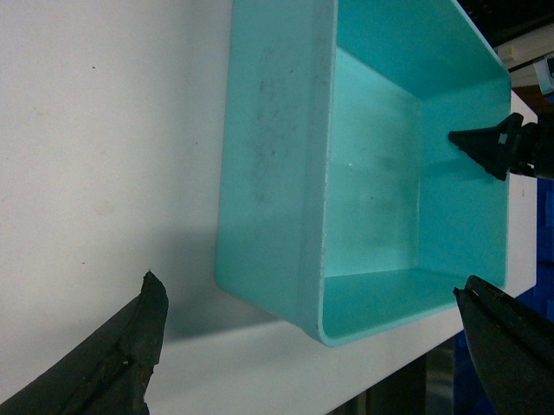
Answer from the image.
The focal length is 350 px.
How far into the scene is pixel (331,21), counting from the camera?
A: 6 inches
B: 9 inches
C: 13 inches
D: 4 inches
A

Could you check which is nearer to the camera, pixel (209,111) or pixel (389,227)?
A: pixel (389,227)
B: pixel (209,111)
B

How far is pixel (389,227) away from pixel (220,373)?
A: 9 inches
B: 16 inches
A

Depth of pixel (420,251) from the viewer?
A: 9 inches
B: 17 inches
B

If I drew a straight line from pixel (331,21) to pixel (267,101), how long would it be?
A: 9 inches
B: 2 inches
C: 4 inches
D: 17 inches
B

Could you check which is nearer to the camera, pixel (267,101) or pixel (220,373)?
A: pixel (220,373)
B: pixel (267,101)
B

